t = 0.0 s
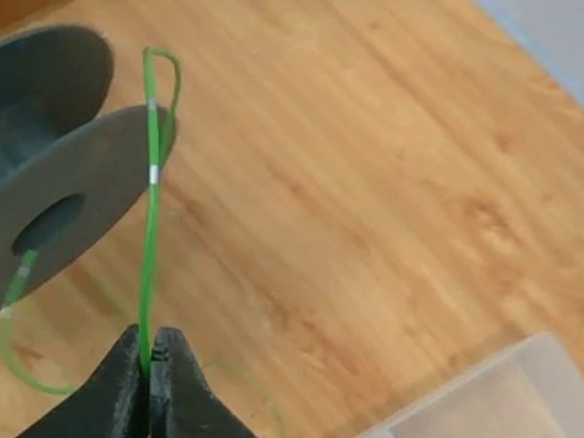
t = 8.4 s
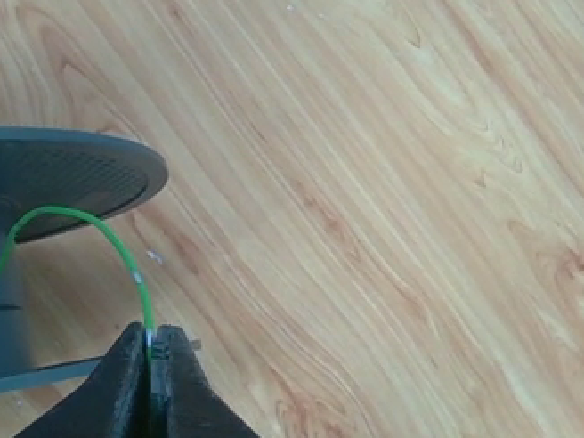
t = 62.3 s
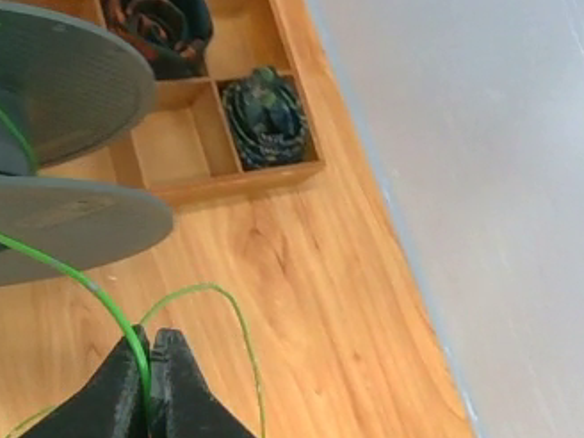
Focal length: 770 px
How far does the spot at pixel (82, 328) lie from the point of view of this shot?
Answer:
55.9 cm
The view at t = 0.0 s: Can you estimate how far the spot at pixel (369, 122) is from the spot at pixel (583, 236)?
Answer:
19.9 cm
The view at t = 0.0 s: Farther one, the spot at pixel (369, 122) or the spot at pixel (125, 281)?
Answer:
The spot at pixel (369, 122)
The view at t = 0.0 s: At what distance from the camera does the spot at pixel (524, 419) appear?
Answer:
59.3 cm
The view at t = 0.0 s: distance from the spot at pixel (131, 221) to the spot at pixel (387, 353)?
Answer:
21.6 cm
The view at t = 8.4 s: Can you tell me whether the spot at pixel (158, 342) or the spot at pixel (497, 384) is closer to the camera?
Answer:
The spot at pixel (158, 342)
